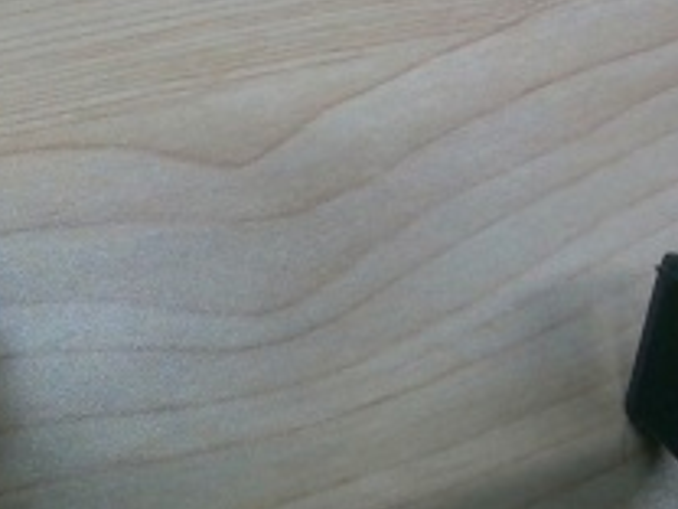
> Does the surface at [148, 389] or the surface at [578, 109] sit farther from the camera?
surface at [578, 109]
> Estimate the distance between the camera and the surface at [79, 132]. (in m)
0.115
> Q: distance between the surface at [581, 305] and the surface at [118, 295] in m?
0.073
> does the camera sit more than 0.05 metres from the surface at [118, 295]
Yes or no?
yes
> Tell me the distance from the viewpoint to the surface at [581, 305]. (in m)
0.120
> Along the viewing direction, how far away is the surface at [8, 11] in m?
0.123
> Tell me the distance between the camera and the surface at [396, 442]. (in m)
0.107
